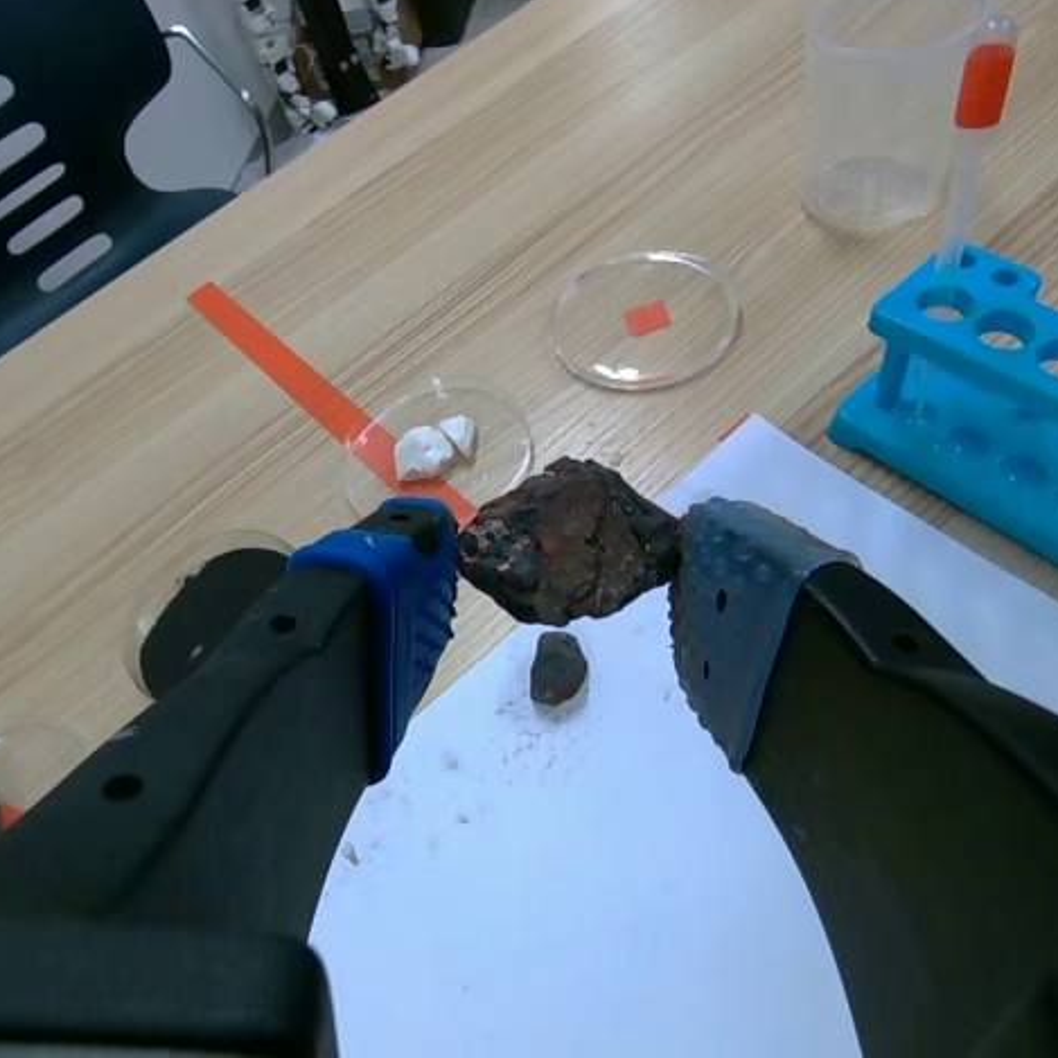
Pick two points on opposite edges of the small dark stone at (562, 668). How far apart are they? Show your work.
True span ~ 2.2 cm
Edge pixels: (531, 668), (587, 668)
Span in the image = 587 - 531 = 56 px
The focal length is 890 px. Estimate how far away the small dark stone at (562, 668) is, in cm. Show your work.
Distance from the camera = focal length * true span / span in the image = 890 * 2.2 / 56 = 35.0 cm
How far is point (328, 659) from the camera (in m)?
0.10
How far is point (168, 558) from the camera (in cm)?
43.3
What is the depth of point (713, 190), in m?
0.49
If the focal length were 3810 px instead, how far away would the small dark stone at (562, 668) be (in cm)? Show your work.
Distance from the camera = focal length * true span / span in the image = 3810 * 2.2 / 56 = 149.7 cm
